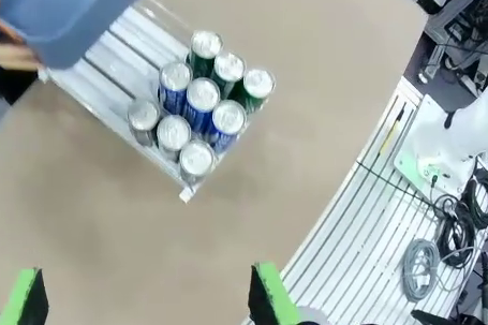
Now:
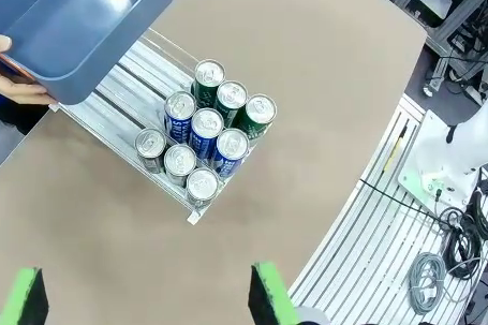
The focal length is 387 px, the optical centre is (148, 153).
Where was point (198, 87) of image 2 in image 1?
[194, 58]
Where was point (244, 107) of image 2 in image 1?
[241, 80]
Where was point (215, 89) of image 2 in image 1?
[211, 60]
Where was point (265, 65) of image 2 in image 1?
[263, 40]
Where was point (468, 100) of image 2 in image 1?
[462, 89]
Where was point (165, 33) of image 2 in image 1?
[162, 2]
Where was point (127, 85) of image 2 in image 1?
[120, 55]
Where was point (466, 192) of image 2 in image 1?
[461, 180]
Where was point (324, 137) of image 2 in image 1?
[322, 116]
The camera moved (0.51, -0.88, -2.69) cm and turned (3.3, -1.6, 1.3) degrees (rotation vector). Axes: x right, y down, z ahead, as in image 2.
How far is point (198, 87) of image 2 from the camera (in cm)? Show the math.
Match in image 1: (194, 58)
Lens distortion: small
Without the rotation = (194, 58) rotated by (-3.3, 1.6, -1.3) degrees = (202, 80)
Shift in y = 80 - 87 = -7 px, too small to triangulate
Depth by eye ≈ 64.2 cm
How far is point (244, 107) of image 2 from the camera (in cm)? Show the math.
Match in image 1: (241, 80)
Lens distortion: small
Without the rotation = (241, 80) rotated by (-3.3, 1.6, -1.3) degrees = (250, 100)
Shift in y = 100 - 107 = -7 px, too small to triangulate
Depth by eye ≈ 62.6 cm
